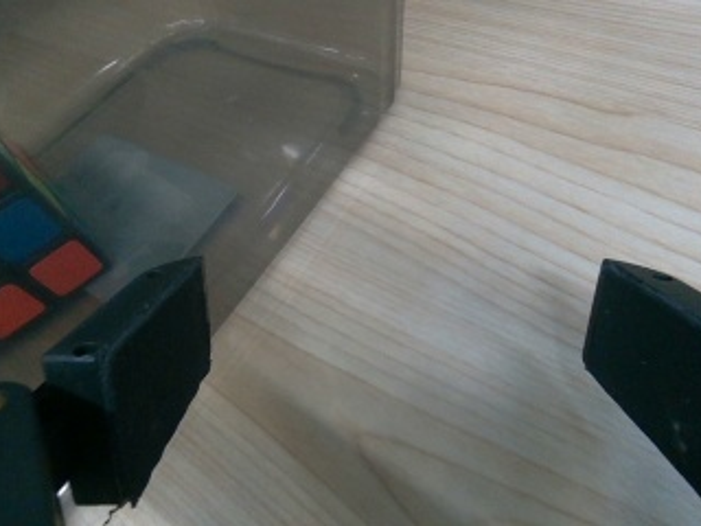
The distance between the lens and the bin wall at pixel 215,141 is 17.2cm.
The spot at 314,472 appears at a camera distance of 10.7cm.
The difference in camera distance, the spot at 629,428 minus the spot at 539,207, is -3.4cm.
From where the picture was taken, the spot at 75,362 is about 6.0cm away.
